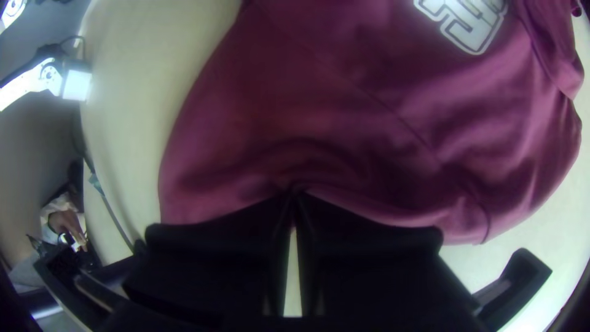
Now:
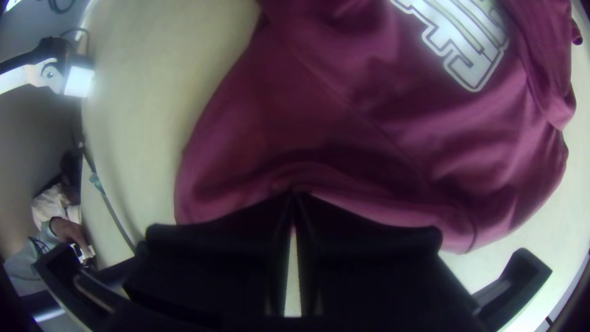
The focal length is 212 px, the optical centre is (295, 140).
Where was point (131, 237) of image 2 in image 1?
[130, 237]
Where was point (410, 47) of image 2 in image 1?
[402, 12]
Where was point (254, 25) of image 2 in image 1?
[237, 9]
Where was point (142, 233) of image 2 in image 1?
[140, 234]
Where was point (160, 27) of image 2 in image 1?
[149, 24]
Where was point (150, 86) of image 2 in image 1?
[140, 82]
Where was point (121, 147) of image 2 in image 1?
[117, 146]
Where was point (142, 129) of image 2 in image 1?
[134, 125]
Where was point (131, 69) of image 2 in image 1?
[124, 68]
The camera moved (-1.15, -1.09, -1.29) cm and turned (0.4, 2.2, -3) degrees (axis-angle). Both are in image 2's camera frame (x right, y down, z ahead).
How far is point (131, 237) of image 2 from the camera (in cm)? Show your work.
Match in image 1: (130, 237)
Lens distortion: too large to triangulate
Depth by eye: about 19.1 cm
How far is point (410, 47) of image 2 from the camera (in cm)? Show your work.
Match in image 1: (402, 12)
Lens distortion: too large to triangulate
Depth by eye: about 10.9 cm
